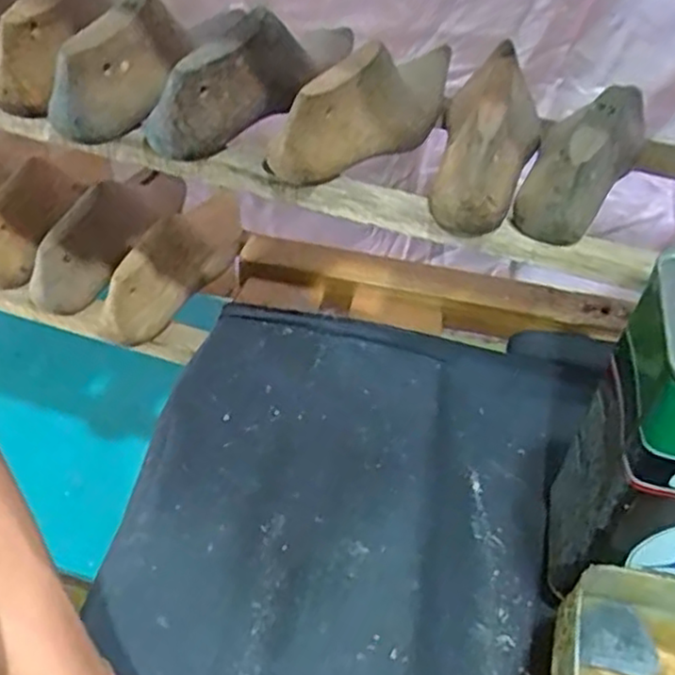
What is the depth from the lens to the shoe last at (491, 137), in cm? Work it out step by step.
Edge pixels: (514, 47), (434, 220)
True size across the line of sight ≈ 14.3 cm
Size in pixels = √((514 − 434)² + (220 − 47)²) = 191 px
Focal length ≈ 720 px
Depth = focal length × true size / size in pixels = 720 × 14.3 / 191 = 53.9 cm
